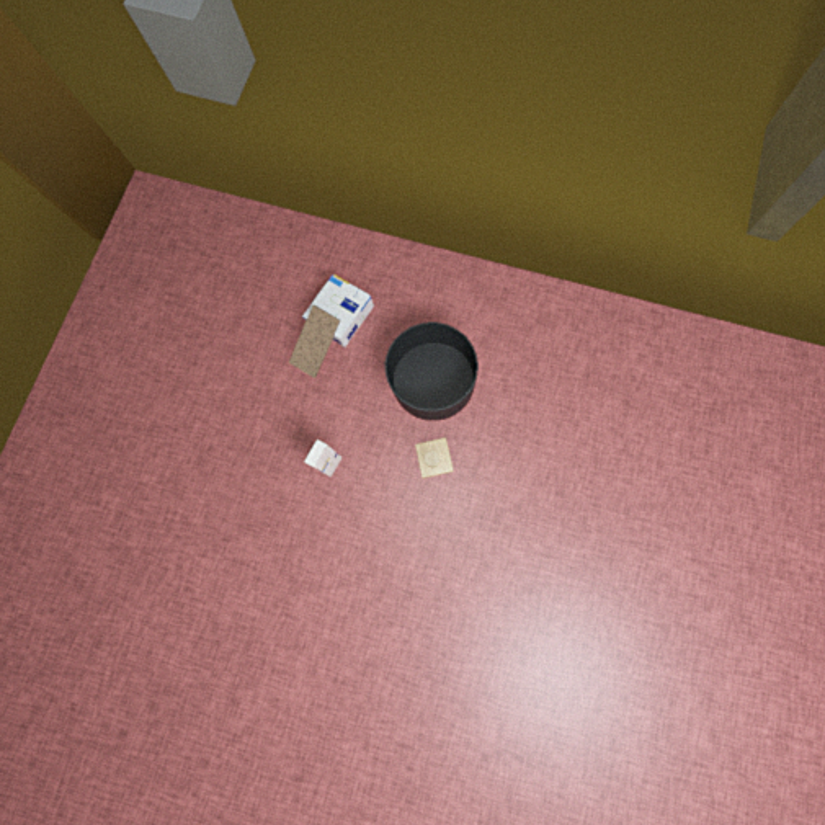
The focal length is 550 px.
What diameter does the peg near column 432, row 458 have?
1.1in
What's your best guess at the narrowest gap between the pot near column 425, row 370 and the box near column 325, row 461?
5.5in
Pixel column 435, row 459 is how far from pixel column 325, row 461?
7.5in
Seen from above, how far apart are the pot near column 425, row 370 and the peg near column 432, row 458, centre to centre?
6.0in
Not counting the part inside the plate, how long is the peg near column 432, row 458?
0.5in
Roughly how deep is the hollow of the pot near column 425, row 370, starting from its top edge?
3.3in
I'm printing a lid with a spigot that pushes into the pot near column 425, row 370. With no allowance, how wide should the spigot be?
6.1in
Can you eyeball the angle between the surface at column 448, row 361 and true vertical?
90°
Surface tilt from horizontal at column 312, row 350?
29°
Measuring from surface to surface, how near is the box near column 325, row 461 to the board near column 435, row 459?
5.3in
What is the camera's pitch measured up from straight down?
15°
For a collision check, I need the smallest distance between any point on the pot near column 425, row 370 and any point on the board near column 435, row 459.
1.4in
